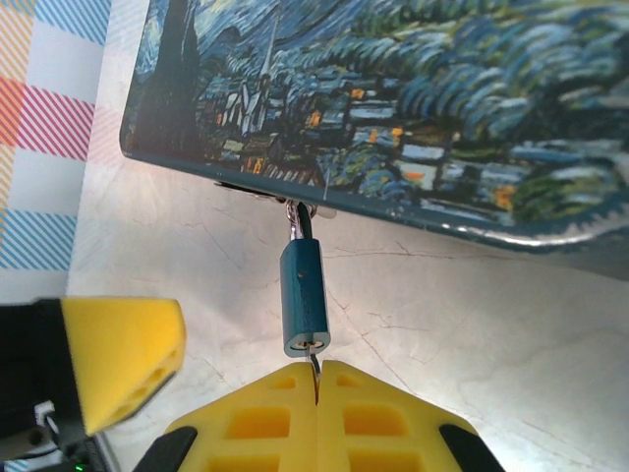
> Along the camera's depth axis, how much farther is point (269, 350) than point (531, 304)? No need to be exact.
9 cm.
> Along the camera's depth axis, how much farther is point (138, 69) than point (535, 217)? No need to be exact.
11 cm.
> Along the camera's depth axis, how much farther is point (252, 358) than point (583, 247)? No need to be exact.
17 cm.
